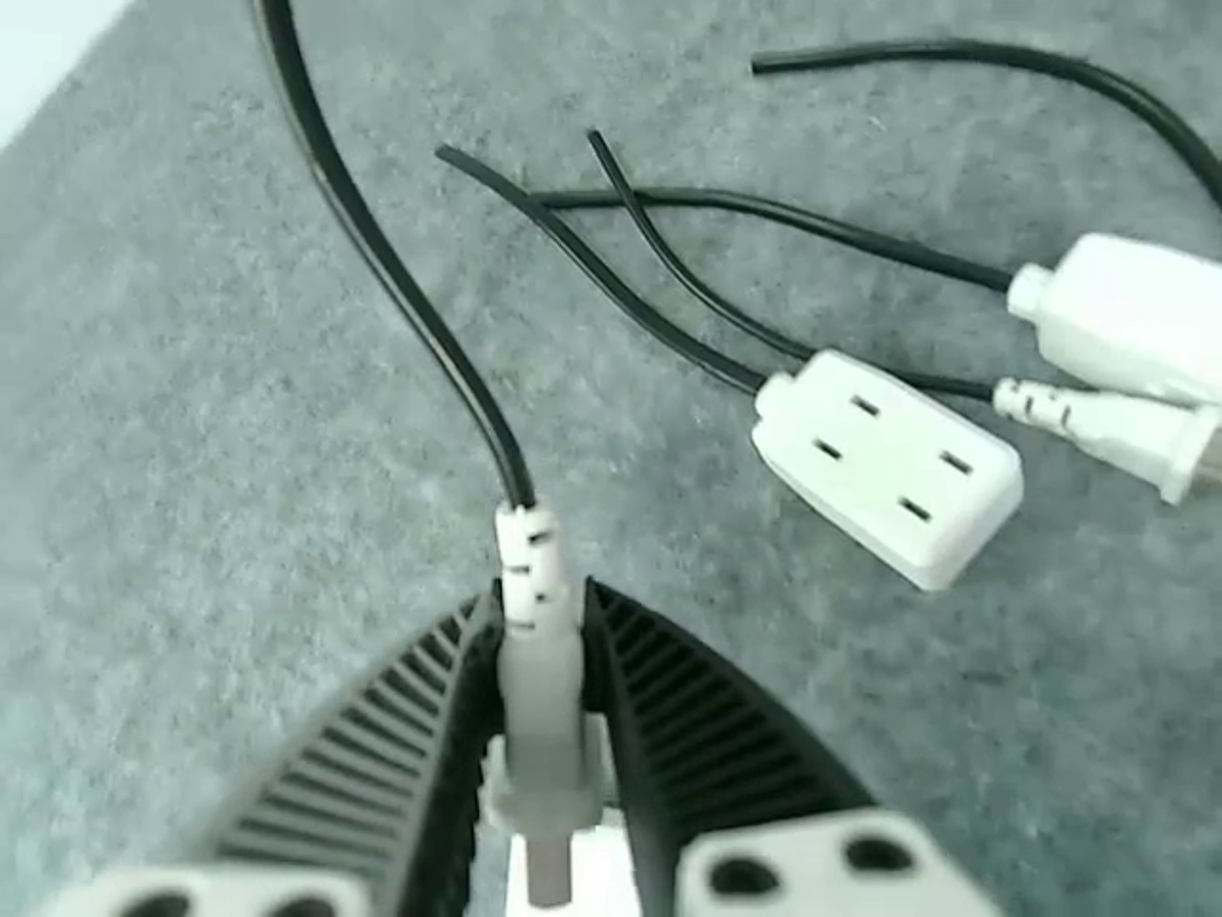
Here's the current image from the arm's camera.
Query: Does the white plug at pixel (923, 486) have a width larger than 7 cm? True or false?
Result: False
Query: Along whichever side is longest, how long is the white plug at pixel (923, 486)?
Result: Approximately 5.6 cm.
